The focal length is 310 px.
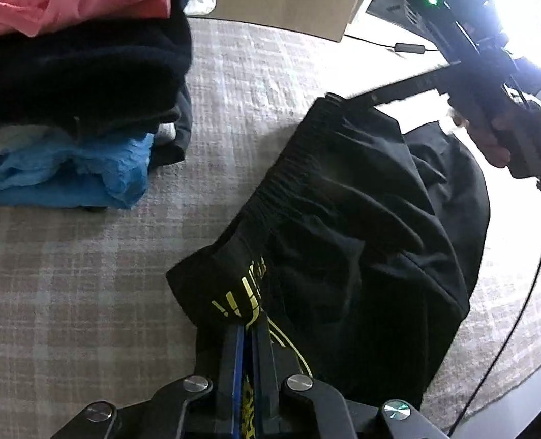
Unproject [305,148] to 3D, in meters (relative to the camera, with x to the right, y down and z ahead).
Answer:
(0.026, -0.052, 0.225)

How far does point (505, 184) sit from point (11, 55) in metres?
0.66

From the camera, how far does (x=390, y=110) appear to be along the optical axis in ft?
1.32

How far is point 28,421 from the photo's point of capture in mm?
124

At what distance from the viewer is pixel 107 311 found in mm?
180

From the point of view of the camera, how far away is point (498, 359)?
0.27 m

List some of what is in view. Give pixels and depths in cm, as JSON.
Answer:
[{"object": "table", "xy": [50, 301], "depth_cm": 16.9}]

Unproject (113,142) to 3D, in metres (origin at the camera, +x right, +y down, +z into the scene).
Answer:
(-0.096, -0.050, 0.172)

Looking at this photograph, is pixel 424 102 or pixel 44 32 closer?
pixel 44 32

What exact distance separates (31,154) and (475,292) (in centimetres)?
44.1

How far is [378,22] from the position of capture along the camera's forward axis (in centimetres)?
55.9

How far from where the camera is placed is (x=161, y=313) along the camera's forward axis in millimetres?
193

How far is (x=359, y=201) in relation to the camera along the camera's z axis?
210 mm

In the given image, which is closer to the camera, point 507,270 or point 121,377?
point 121,377

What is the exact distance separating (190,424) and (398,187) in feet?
0.75

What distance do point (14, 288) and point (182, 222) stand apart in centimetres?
14.0

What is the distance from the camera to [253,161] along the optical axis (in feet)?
0.93

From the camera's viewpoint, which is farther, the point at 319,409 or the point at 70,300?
the point at 70,300
